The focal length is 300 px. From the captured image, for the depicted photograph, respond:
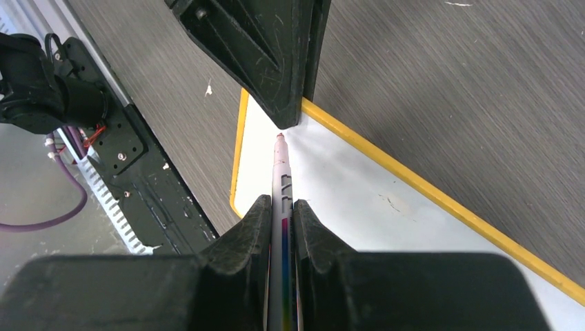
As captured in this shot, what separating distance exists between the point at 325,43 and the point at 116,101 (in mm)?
290

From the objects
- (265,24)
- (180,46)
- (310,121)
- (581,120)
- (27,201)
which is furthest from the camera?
(27,201)

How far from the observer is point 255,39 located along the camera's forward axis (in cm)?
14.4

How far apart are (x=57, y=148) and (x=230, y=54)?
434mm

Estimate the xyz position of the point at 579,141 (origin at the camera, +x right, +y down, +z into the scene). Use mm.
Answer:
(280, -27, 284)

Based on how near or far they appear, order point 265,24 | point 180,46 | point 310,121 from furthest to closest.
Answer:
point 180,46 > point 310,121 > point 265,24

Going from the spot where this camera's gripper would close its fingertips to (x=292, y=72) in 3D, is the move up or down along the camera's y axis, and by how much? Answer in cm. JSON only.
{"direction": "up", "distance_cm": 6.6}

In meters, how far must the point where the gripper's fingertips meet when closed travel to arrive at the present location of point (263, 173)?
0.08

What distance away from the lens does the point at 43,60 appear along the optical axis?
31.8 centimetres

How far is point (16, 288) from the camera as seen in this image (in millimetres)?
32

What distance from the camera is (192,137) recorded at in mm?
390

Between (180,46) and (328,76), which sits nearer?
(328,76)

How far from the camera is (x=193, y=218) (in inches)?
15.60

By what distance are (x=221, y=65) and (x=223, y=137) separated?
0.764 feet

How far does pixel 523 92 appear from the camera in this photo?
0.963ft

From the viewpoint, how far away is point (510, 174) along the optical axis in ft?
0.99

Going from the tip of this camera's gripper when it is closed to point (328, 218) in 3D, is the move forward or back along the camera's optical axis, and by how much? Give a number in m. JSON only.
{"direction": "forward", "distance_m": 0.071}

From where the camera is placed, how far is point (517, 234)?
11.88 inches

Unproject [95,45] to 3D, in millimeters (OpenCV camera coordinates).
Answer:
(-275, -176, 419)

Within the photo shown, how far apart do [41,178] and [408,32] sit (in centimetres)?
55.6

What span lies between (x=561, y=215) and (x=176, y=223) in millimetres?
437

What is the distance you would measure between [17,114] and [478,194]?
0.47m

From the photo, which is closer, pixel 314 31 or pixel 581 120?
pixel 314 31

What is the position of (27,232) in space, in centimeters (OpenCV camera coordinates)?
(-41.8, 10.0, 47.1)

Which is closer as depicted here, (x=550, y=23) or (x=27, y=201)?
(x=550, y=23)

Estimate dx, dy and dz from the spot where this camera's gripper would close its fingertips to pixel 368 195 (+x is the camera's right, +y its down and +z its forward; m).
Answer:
(0.053, -0.002, 0.038)

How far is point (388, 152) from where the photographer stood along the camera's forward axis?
12.98 inches
